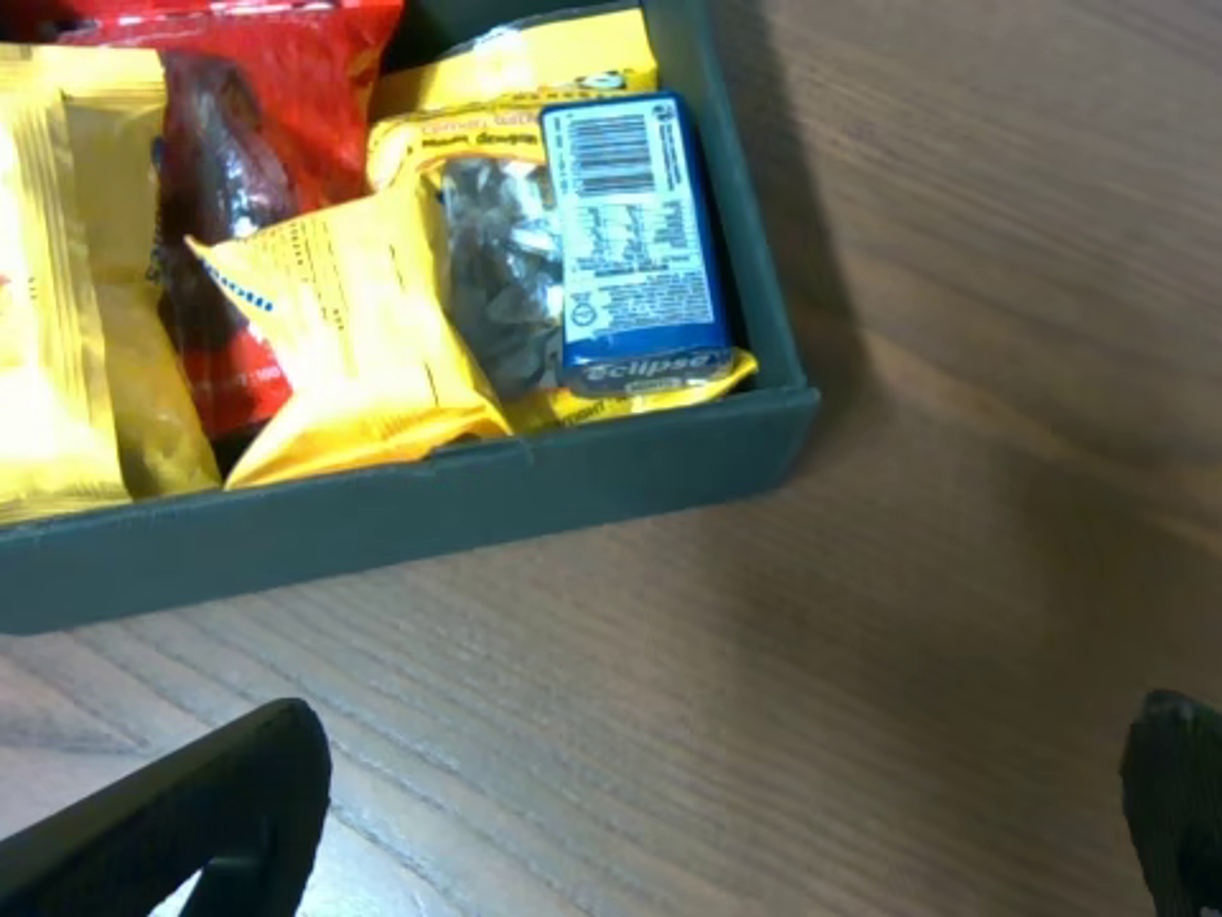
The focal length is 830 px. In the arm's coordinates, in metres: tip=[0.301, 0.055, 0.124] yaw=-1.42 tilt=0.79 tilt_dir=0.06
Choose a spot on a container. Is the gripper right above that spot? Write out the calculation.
Container: at (67, 571)
Going straight down, the gripper lands at: (672, 762)
Offset right in the image ≈ -0.129 m
Offset up in the image ≈ 0.035 m
Image right, in the arm's axes = (cos(yaw), sin(yaw)) = (cos(-1.42), sin(-1.42)) = (0.150, -0.989)
Image up, in the arm's axes = (-sin(yaw), cos(yaw)) = (0.989, 0.150)
Move = offset right · image right + offset up · image up = -0.129 · (0.150, -0.989) + 0.035 · (0.989, 0.150) = (0.015, 0.133) m
New position = tip + move = (0.301, 0.055) + (0.015, 0.133) = (0.316, 0.188) m
Distance to move = √(0.015² + 0.133²) = 0.134 m
Lined up (within 0.02 m)? 0.134 ≥ 0.02, so no
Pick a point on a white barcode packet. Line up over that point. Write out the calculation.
White barcode packet: at (642, 317)
Going straight down, the gripper lands at: (672, 762)
Offset right in the image ≈ -0.012 m
Offset up in the image ≈ 0.095 m
Image right, in the arm's axes = (cos(yaw), sin(yaw)) = (cos(-1.42), sin(-1.42)) = (0.150, -0.989)
Image up, in the arm's axes = (-sin(yaw), cos(yaw)) = (0.989, 0.150)
Move = offset right · image right + offset up · image up = -0.012 · (0.150, -0.989) + 0.095 · (0.989, 0.150) = (0.092, 0.026) m
New position = tip + move = (0.301, 0.055) + (0.092, 0.026) = (0.393, 0.081) m
Distance to move = √(0.092² + 0.026²) = 0.096 m
Lined up before the move (within 0.02 m)? 0.096 ≥ 0.02, so no
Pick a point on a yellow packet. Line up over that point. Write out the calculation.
Yellow packet: at (332, 278)
Going straight down, the gripper lands at: (672, 762)
Offset right in the image ≈ -0.079 m
Offset up in the image ≈ 0.096 m
Image right, in the arm's axes = (cos(yaw), sin(yaw)) = (cos(-1.42), sin(-1.42)) = (0.150, -0.989)
Image up, in the arm's axes = (-sin(yaw), cos(yaw)) = (0.989, 0.150)
Move = offset right · image right + offset up · image up = -0.079 · (0.150, -0.989) + 0.096 · (0.989, 0.150) = (0.083, 0.093) m
New position = tip + move = (0.301, 0.055) + (0.083, 0.093) = (0.384, 0.148) m
Distance to move = √(0.083² + 0.093²) = 0.125 m
Lined up before the move (within 0.02 m)? 0.125 ≥ 0.02, so no
